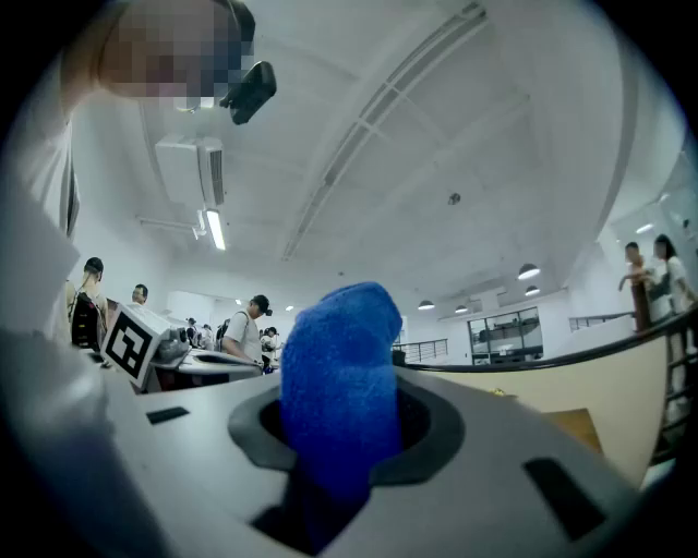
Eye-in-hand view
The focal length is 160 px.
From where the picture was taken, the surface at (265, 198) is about 2.43 m away.
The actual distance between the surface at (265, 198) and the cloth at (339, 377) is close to 3.10 m.
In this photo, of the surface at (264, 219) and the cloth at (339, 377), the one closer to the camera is the cloth at (339, 377).
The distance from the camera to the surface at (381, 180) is 2.38 m.
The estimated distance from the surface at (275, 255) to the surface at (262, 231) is 1.04 m.
